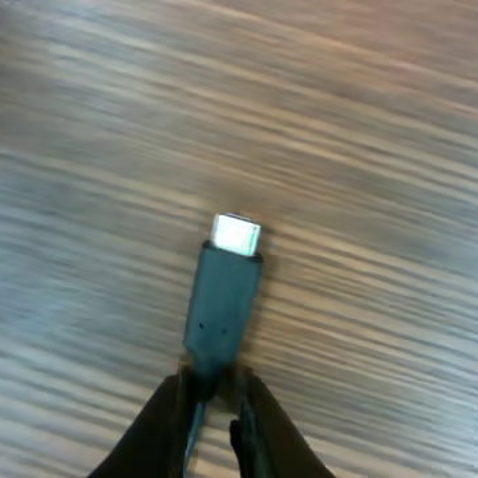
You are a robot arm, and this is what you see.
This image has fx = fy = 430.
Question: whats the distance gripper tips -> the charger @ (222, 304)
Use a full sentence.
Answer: The gap from the gripper tips to the charger @ (222, 304) is around 0.9 in.

